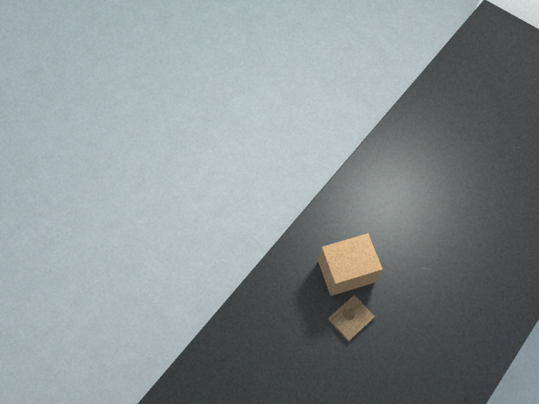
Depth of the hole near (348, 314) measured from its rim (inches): 0.3
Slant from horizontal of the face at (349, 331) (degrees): 1
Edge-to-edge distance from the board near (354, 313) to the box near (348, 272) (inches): 0.5
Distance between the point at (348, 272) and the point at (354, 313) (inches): 4.1
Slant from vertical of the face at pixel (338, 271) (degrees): 90
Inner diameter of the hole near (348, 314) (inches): 1.0
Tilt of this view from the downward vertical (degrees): 24
